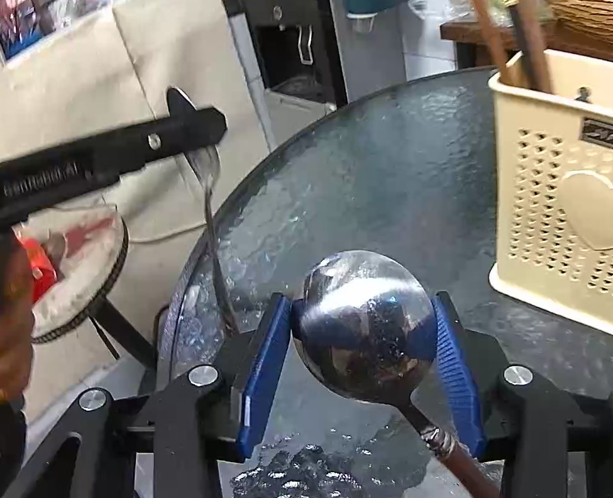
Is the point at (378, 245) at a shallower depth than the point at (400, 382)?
No

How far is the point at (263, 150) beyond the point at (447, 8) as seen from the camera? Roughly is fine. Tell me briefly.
50 cm farther.

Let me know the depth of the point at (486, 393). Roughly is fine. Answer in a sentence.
The depth is 7 cm.

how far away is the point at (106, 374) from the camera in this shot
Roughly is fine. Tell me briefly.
Approximately 116 cm.

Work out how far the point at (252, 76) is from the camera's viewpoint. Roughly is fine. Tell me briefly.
About 107 cm.

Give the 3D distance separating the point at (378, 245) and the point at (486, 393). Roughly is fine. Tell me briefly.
Best guess: 25 cm.

